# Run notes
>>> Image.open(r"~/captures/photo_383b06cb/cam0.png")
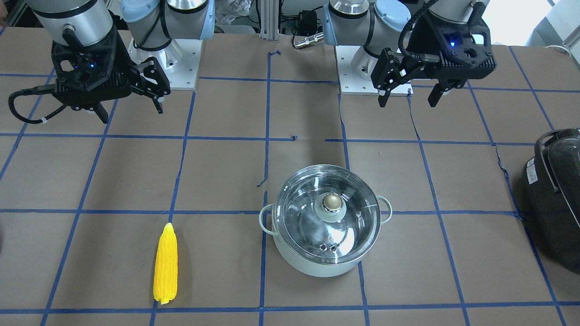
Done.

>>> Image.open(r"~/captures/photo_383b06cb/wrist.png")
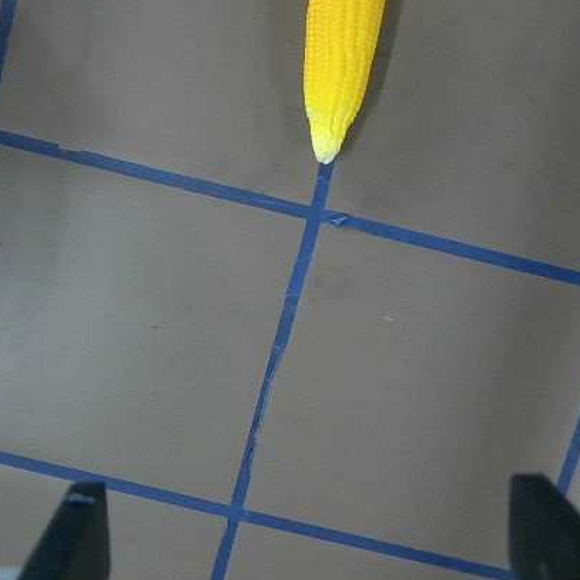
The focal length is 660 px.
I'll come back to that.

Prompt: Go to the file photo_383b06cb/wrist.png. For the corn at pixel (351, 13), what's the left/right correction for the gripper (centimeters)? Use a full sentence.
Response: Taken left-right from the claw, the corn at pixel (351, 13) is located 4.6 cm to the right.

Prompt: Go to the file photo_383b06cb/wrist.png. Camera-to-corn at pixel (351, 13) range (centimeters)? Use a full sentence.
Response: The corn at pixel (351, 13) lies at roughly 41.4 cm from the camera.

